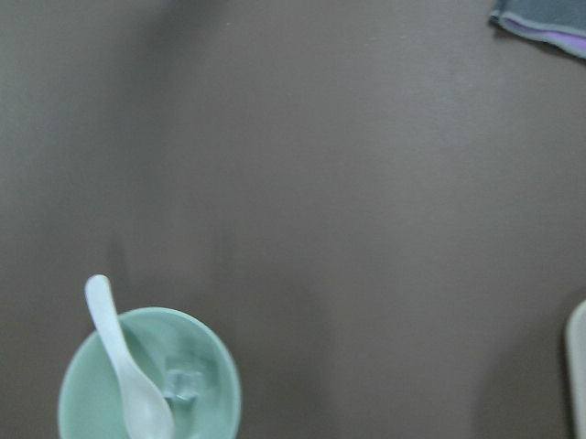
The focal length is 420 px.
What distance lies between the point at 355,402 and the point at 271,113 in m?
0.258

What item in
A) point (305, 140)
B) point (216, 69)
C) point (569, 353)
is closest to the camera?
point (569, 353)

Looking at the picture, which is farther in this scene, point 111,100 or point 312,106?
point 111,100

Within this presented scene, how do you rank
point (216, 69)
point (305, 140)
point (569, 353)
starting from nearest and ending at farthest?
point (569, 353) < point (305, 140) < point (216, 69)

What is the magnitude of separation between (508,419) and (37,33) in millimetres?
578

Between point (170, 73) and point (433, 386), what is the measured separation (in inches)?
14.50

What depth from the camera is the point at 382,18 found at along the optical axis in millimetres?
400

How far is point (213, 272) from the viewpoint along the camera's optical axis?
0.366m

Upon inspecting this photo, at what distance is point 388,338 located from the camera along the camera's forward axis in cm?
33.2

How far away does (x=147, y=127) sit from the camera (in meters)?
0.410

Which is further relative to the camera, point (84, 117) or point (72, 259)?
point (84, 117)

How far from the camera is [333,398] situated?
328 mm

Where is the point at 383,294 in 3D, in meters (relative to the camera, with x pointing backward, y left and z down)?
(-0.340, -0.072, 0.061)

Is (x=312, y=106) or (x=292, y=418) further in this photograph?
(x=312, y=106)

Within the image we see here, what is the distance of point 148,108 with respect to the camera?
0.415 meters

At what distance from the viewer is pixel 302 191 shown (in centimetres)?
37.1

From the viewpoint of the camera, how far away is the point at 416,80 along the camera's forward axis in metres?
0.380

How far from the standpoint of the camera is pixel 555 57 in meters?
0.365

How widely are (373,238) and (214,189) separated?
0.485 feet

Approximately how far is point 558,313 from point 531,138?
0.142 meters

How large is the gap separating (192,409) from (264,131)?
0.243 meters

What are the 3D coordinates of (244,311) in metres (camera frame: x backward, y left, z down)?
(-0.354, 0.041, 0.078)

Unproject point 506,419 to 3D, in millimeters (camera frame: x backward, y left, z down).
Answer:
(-306, -154, 146)
